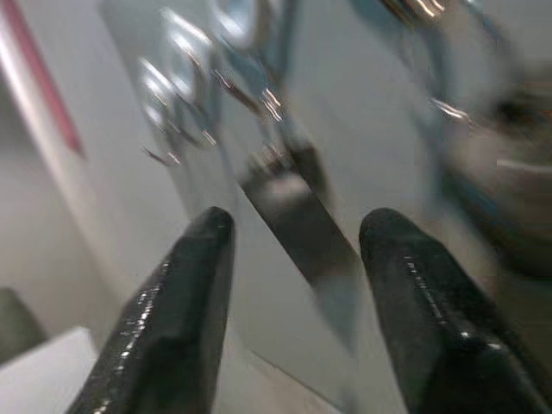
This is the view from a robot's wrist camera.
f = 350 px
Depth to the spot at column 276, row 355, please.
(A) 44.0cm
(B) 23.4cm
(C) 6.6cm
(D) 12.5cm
(B)
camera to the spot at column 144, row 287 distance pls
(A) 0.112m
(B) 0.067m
(B)
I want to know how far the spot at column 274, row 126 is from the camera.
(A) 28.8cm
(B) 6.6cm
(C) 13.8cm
(C)
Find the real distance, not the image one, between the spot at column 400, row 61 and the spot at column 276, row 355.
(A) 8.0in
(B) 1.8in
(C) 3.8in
(A)
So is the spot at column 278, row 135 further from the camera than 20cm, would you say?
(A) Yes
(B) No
(B)
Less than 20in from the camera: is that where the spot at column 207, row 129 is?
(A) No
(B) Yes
(B)
